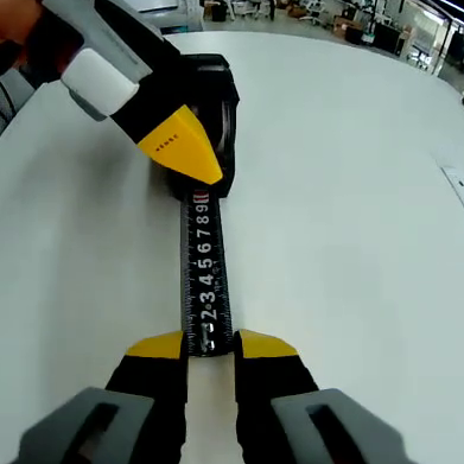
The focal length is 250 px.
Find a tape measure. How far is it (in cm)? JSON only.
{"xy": [207, 321], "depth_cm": 11.3}
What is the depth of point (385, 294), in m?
0.134
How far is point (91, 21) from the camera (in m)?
0.078
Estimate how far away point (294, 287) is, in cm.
14.1
